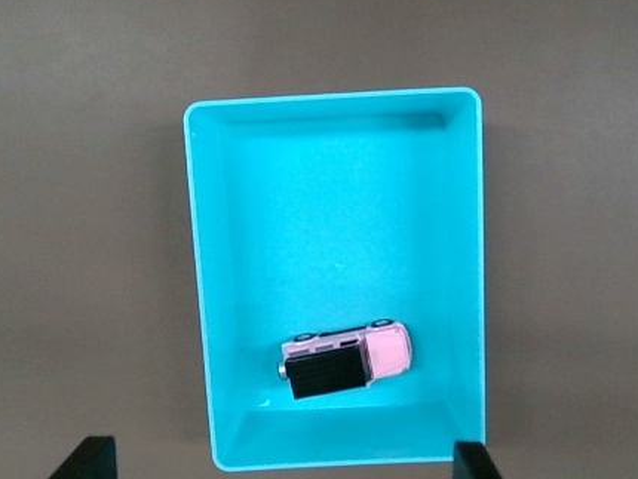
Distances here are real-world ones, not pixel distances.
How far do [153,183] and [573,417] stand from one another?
0.494 meters

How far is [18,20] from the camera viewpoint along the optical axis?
1.822 ft

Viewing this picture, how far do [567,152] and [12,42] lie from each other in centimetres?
55.1

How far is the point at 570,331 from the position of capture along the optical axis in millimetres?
580

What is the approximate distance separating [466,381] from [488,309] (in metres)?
0.099

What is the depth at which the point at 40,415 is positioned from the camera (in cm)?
60.6

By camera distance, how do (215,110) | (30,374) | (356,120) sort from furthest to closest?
(30,374)
(356,120)
(215,110)

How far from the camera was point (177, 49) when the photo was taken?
555 mm

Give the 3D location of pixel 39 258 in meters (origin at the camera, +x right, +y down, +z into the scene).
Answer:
(-0.284, 0.020, 0.584)

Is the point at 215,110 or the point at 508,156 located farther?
the point at 508,156

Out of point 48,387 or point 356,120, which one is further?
point 48,387

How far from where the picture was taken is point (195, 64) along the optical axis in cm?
55.7

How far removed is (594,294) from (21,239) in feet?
1.911

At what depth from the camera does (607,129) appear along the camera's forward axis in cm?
55.5

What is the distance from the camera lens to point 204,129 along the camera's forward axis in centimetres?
51.6

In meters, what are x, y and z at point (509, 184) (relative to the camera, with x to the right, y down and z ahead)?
(0.188, -0.054, 0.563)

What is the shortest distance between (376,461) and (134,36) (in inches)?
17.91

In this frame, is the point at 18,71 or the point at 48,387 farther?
the point at 48,387

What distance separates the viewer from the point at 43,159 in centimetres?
57.2

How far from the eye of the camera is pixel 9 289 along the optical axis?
58.9 centimetres

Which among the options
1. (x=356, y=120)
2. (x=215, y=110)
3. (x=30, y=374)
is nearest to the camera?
(x=215, y=110)

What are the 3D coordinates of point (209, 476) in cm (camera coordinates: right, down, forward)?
(-11.6, 25.3, 61.0)

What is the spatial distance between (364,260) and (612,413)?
1.005 feet
